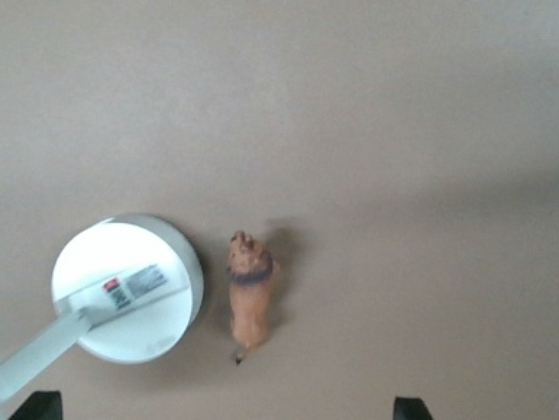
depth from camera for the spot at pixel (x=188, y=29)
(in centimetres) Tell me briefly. Roughly 43.0 cm.
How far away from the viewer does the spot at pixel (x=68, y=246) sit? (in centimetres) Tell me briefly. 43.9 cm, roughly.
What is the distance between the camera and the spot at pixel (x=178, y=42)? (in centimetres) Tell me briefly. Roughly 43.3 cm from the viewpoint.
